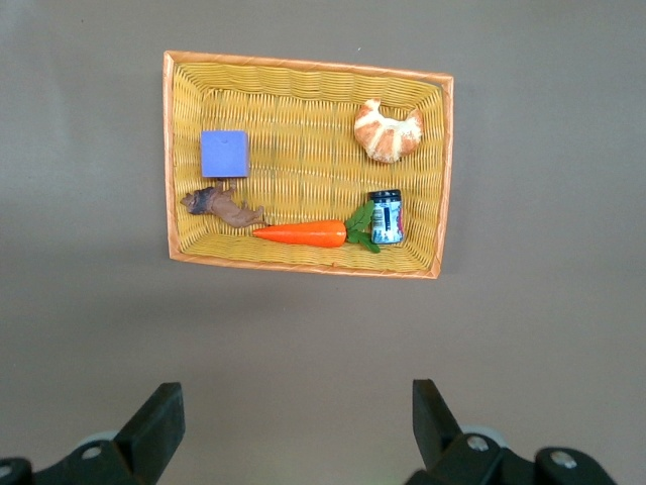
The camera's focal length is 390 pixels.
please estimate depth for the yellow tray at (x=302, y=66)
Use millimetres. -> 516 mm.
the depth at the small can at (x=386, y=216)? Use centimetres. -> 57.1 cm.
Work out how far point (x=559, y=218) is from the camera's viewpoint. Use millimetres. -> 626 mm.
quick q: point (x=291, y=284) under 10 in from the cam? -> No.
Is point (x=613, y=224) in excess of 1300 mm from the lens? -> No.
